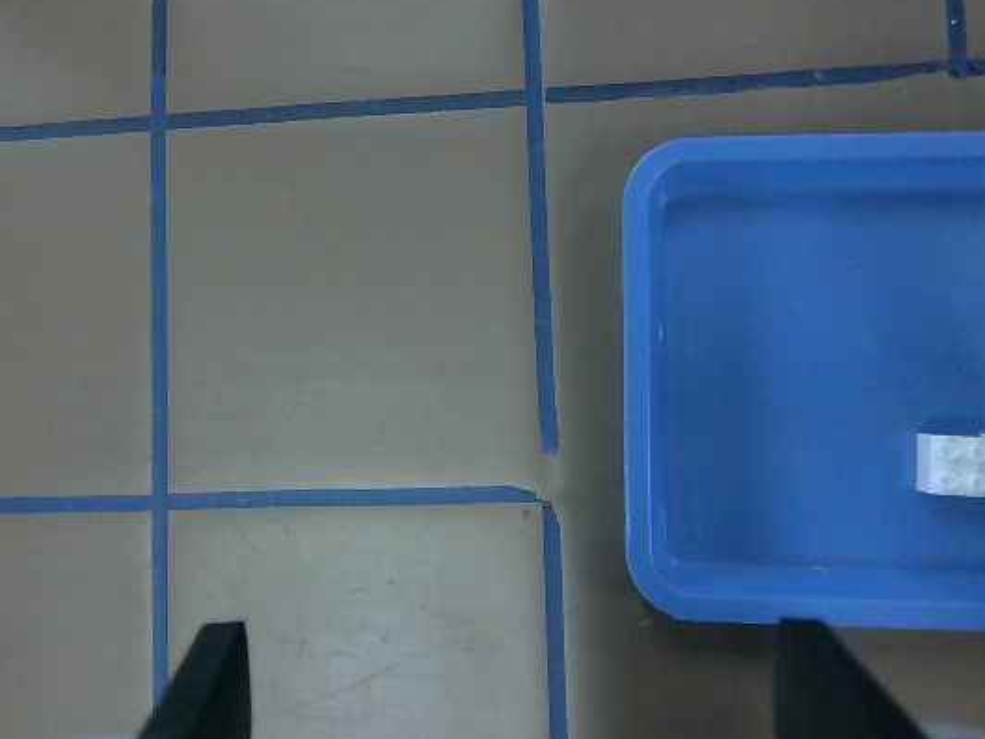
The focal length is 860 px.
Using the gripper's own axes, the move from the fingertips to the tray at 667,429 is 11.4 cm to the right, 4.2 cm down and 33.9 cm forward.
